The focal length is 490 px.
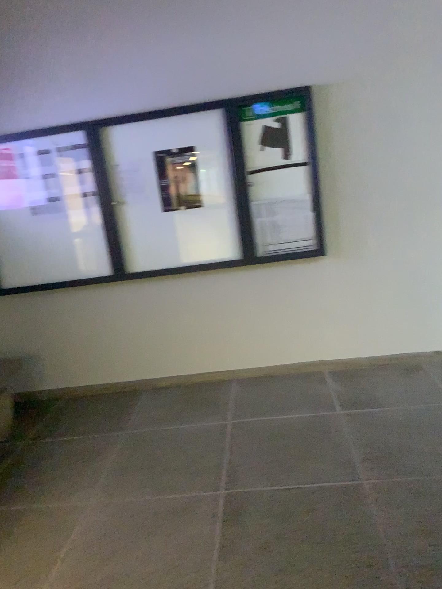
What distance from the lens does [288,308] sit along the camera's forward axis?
11.7ft

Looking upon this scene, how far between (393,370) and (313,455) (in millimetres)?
1146

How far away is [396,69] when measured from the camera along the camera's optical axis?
10.4 ft

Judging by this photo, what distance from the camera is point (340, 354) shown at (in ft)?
11.9

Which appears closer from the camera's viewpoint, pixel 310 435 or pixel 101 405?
pixel 310 435

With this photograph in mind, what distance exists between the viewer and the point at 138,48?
325cm

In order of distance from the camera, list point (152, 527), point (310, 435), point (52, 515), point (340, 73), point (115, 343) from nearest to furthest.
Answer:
point (152, 527) → point (52, 515) → point (310, 435) → point (340, 73) → point (115, 343)

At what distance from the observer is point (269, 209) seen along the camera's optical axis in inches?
134

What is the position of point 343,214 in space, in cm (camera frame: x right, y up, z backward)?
(86, 52, -340)

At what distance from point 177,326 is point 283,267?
0.91 meters

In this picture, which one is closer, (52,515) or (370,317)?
(52,515)

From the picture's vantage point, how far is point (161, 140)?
3.37m

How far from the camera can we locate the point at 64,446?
3023 mm

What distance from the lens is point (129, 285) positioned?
362 centimetres

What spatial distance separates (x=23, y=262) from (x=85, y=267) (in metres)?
0.48

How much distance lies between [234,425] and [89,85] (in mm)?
2447

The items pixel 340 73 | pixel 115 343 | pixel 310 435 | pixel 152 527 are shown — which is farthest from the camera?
pixel 115 343

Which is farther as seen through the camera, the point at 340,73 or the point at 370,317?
the point at 370,317

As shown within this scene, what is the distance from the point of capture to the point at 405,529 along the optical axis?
197 centimetres

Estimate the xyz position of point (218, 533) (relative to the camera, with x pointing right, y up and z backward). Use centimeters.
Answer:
(-1, -106, -210)

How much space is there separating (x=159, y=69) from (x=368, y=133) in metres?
1.46

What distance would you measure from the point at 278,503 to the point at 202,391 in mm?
1409

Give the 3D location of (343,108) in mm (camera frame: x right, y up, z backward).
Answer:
(816, 1194, -3242)
